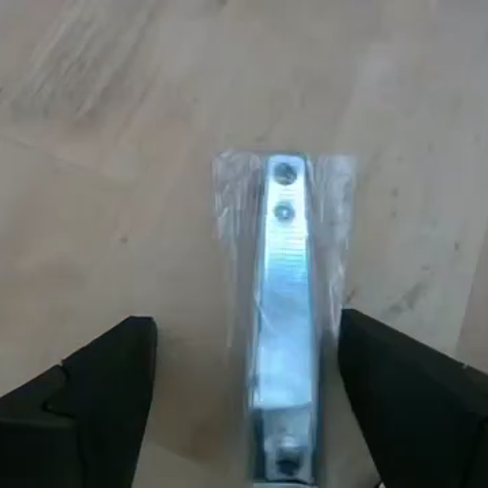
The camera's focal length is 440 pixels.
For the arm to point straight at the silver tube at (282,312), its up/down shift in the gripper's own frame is 0.01 m up.
